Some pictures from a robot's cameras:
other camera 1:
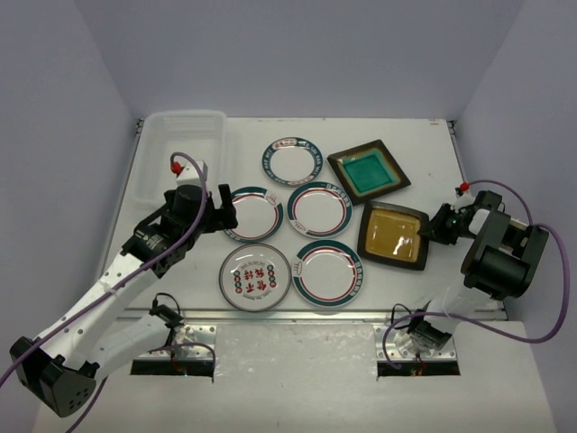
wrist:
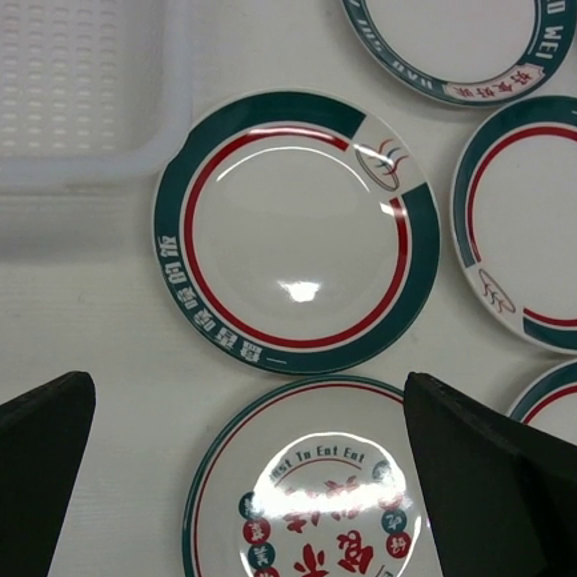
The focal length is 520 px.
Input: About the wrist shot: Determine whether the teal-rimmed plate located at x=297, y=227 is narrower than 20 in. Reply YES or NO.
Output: YES
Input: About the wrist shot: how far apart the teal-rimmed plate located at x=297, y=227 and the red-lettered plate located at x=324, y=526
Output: 8.0 in
